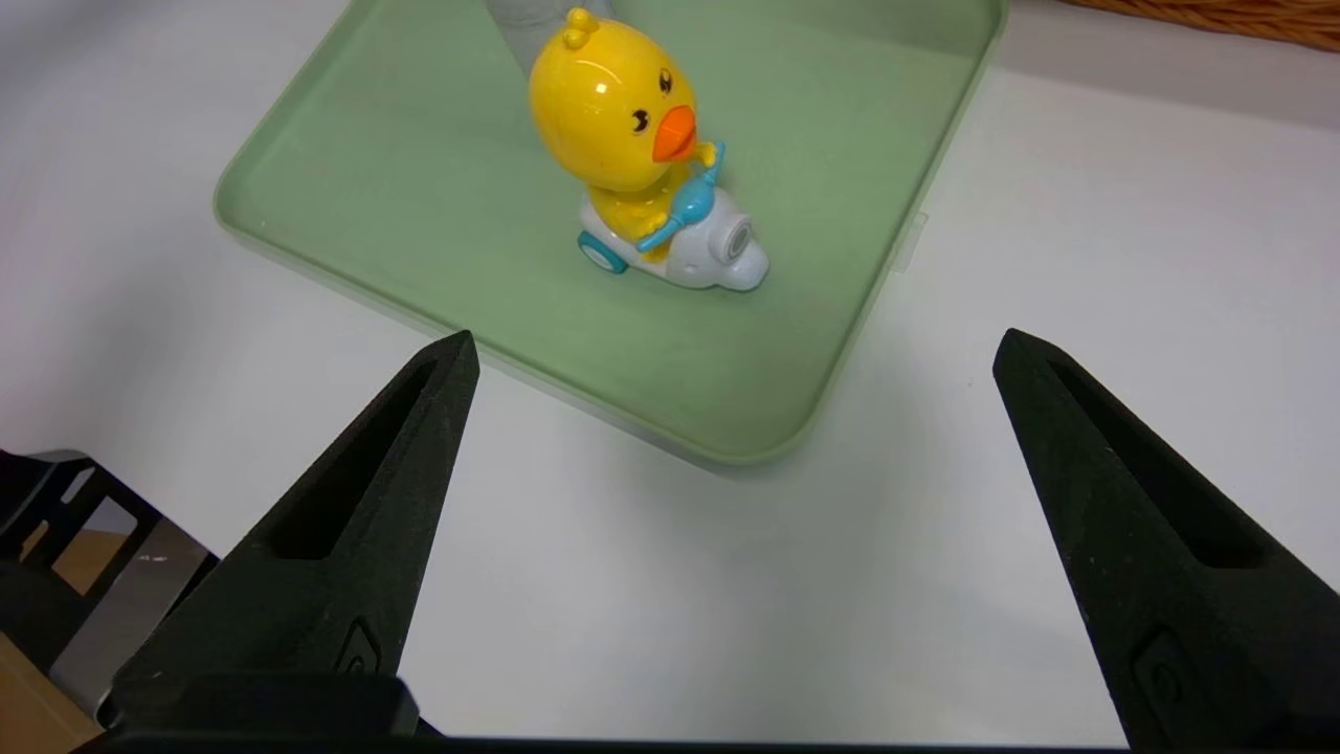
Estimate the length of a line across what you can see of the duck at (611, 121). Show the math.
Actual size ≈ 5.3 cm
Endpoints: (558, 163), (681, 68)
Size in the image = √((681 − 558)² + (163 − 68)²) = 155 px
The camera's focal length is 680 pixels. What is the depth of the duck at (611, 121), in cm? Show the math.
Distance = focal length × actual size / size in the image = 680 × 5.3 / 155 = 23.3 cm
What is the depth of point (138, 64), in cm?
48.7
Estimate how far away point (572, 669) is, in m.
0.26
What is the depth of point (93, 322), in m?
0.40
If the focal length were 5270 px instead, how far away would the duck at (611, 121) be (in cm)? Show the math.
Distance = focal length × actual size / size in the image = 5270 × 5.3 / 155 = 180.2 cm
